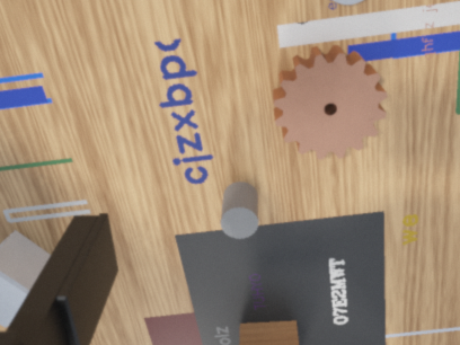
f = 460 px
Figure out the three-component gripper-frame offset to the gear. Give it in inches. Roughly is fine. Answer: Right by 1 inch, then up by 0 inches, then forward by 4 inches.
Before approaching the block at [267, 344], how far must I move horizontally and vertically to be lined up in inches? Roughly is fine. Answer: Left by 0 inches, then down by 6 inches.
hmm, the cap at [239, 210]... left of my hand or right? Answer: Left.
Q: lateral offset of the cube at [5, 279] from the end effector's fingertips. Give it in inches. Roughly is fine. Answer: Left by 5 inches.
